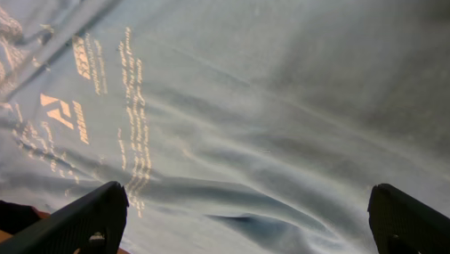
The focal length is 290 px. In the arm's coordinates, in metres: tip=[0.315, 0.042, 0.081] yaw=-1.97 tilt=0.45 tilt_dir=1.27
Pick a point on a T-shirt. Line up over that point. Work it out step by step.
T-shirt: pixel (256, 72)
Going straight down, the gripper lands at: (316, 88)
Gap right in the picture: about -0.039 m
Gap up in the picture: about 0.002 m
Picture right, in the arm's axes = (cos(yaw), sin(yaw)) = (cos(-1.97), sin(-1.97)) = (-0.389, -0.921)
Picture up, in the arm's axes = (-sin(yaw), cos(yaw)) = (0.921, -0.389)
Move = gap right * picture right + gap up * picture up = -0.039 * (-0.389, -0.921) + 0.002 * (0.921, -0.389) = (0.017, 0.035) m
New position = tip + move = (0.315, 0.042) + (0.017, 0.035) = (0.332, 0.077) m
Length of the move = sqrt(0.017^2 + 0.035^2) = 0.039 m
Lined up before moving (within 0.02 m)? 0.039 >= 0.02, so no
